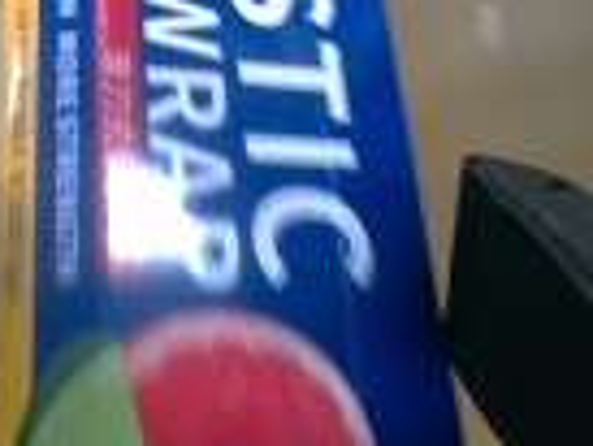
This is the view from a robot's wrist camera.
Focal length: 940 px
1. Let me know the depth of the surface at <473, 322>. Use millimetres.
about 99 mm
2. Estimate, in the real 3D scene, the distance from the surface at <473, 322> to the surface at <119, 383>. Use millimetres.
about 37 mm
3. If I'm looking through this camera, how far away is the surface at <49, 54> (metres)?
about 0.09 m
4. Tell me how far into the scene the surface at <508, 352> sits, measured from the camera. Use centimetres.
about 9 cm
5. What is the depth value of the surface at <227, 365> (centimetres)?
about 9 cm
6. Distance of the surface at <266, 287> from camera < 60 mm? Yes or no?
no
